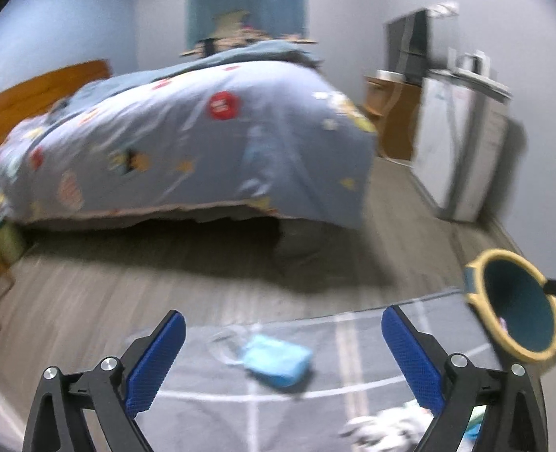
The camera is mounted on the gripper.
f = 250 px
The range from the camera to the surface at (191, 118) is 52 centimeters.
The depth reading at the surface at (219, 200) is 60 centimeters.
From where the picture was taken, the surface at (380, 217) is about 89 centimeters away.
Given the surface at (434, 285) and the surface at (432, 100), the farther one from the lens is the surface at (432, 100).
